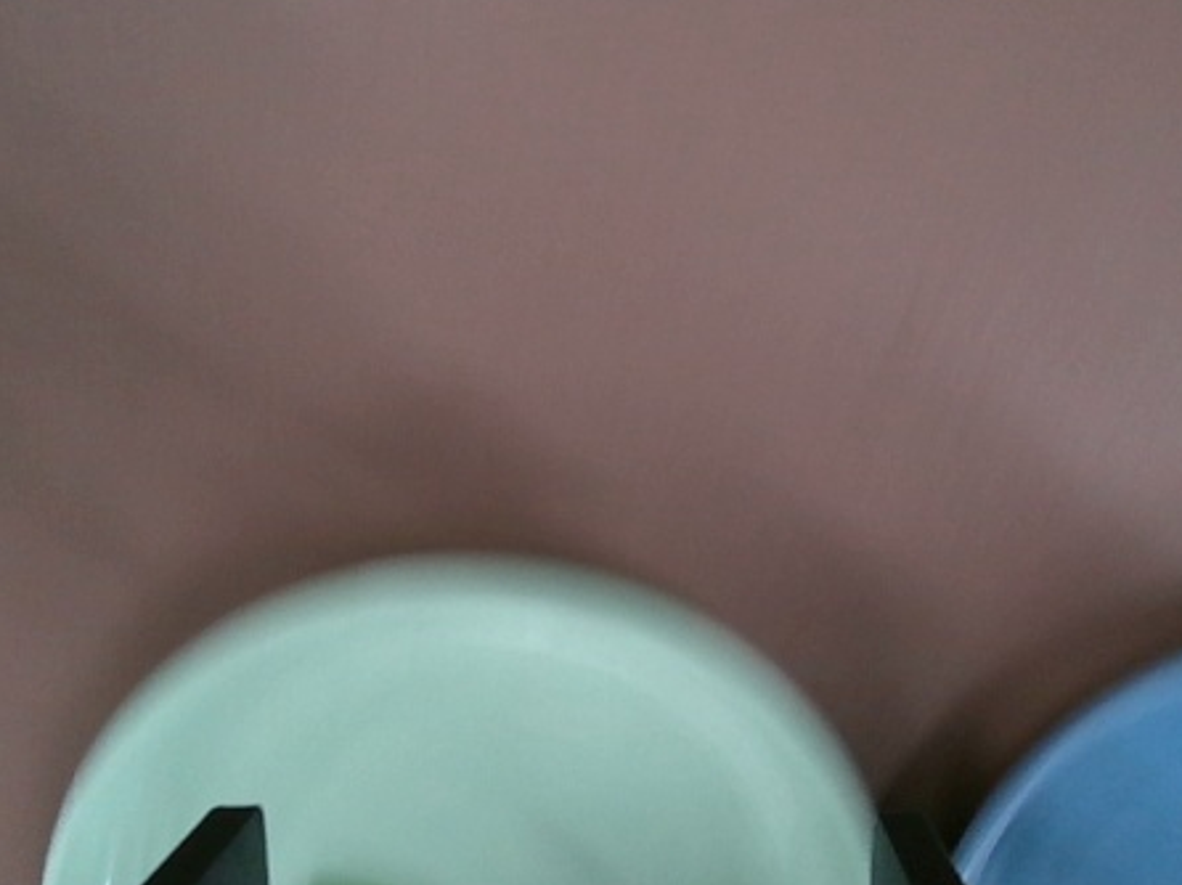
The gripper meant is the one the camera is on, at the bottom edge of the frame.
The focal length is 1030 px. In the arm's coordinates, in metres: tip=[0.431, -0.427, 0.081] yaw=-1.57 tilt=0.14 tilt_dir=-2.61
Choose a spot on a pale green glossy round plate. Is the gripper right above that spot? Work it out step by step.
Pale green glossy round plate: pixel (568, 833)
Going straight down, the gripper lands at: (565, 669)
Gap right in the image ≈ 0.000 m
Gap up in the image ≈ -0.045 m
Image right, in the arm's axes = (cos(yaw), sin(yaw)) = (cos(-1.57), sin(-1.57)) = (0.001, -1.000)
Image up, in the arm's axes = (-sin(yaw), cos(yaw)) = (1.000, 0.001)
Move = gap right · image right + gap up · image up = 0.000 · (0.001, -1.000) + (-0.045) · (1.000, 0.001) = (-0.045, 0.000) m
Target = tip + move = (0.431, -0.427) + (-0.045, 0.000) = (0.386, -0.427) m
Distance to move = √((-0.045)² + 0.000²) = 0.045 m
Lined up (within 0.02 m)? 0.045 ≥ 0.02, so no
